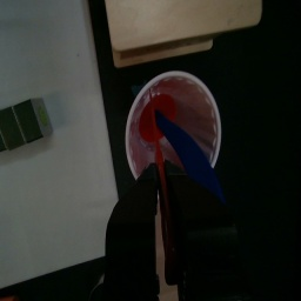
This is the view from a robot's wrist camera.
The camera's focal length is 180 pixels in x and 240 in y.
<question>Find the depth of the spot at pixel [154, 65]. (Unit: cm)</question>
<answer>The spot at pixel [154, 65] has a depth from the camera of 28.9 centimetres.</answer>
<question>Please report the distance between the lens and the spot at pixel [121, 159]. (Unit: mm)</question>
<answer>The camera is separated from the spot at pixel [121, 159] by 304 millimetres.</answer>
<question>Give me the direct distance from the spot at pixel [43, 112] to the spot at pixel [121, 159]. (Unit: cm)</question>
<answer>As the crow flies, the spot at pixel [43, 112] to the spot at pixel [121, 159] is 12.4 centimetres.</answer>
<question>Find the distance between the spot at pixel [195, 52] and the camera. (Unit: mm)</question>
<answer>From where the picture was taken, the spot at pixel [195, 52] is about 296 millimetres away.</answer>
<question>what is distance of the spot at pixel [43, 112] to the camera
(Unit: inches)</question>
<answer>Looking through the camera, the spot at pixel [43, 112] is about 10.2 inches away.</answer>
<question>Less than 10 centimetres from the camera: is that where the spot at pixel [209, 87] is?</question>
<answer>Nope.</answer>
